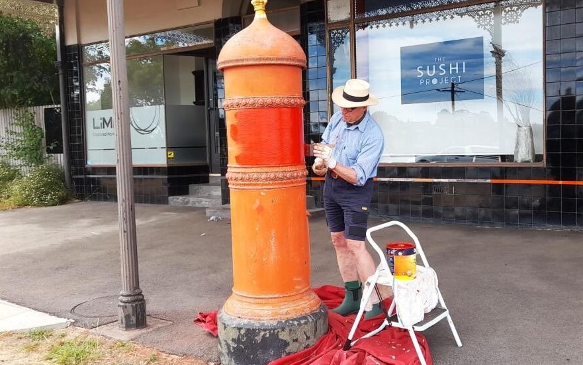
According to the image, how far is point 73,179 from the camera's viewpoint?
42.2 feet

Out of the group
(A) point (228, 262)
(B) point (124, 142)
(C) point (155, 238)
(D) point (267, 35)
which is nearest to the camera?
(D) point (267, 35)

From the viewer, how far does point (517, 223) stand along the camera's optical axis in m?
7.50

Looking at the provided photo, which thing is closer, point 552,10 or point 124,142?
point 124,142

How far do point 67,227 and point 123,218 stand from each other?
5.51 metres

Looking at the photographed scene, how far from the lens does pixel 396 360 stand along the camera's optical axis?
10.9 ft

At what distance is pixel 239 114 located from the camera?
11.5ft

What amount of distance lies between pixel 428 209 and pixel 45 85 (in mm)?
10508

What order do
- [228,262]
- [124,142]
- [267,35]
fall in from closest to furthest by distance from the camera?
[267,35] < [124,142] < [228,262]

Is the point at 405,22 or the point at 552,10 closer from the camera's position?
the point at 552,10

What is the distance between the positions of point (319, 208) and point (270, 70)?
5.73m

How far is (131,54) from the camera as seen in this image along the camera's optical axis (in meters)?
11.8

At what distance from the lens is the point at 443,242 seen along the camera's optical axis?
688cm

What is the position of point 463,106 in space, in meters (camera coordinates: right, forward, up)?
(2.53, 8.07, 1.12)

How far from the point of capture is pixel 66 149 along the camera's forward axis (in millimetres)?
12723

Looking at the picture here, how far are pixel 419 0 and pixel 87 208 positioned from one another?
24.9 feet

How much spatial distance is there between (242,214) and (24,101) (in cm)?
1290

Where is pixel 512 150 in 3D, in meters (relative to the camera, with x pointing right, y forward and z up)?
(3.09, 7.67, 0.44)

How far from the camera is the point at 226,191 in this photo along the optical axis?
10.0m

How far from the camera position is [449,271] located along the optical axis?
5571 mm

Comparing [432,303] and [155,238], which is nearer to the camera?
[432,303]

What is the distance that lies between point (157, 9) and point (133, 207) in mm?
7860

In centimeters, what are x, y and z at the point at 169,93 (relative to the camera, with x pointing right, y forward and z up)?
(-253, 1157, 185)
